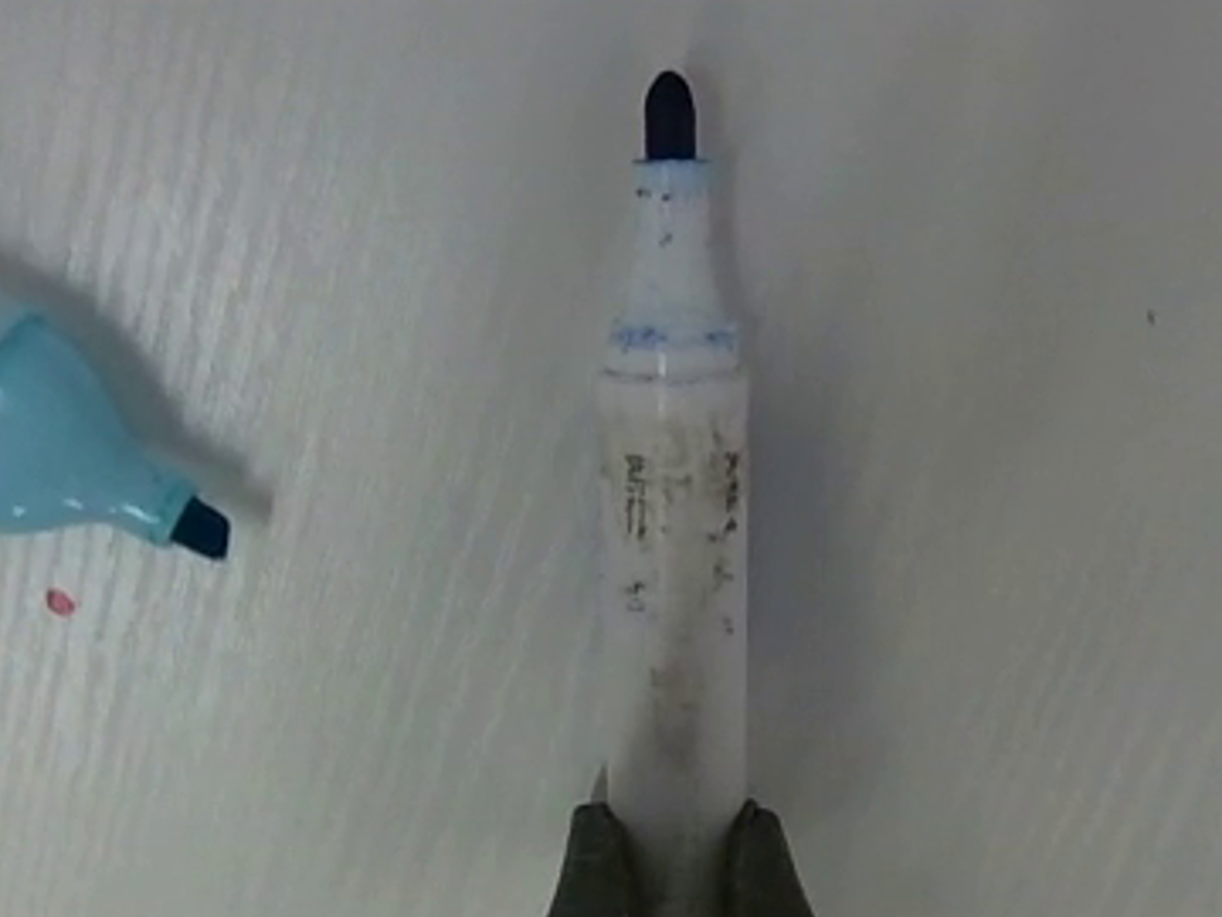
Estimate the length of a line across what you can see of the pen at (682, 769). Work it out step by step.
Physical span ≈ 1.4 cm
Opposite edges: (609, 769), (745, 769)
Apparent span = 745 - 609 = 136 px
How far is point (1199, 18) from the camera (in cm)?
12.9
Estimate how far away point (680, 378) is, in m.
0.121
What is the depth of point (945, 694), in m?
0.151
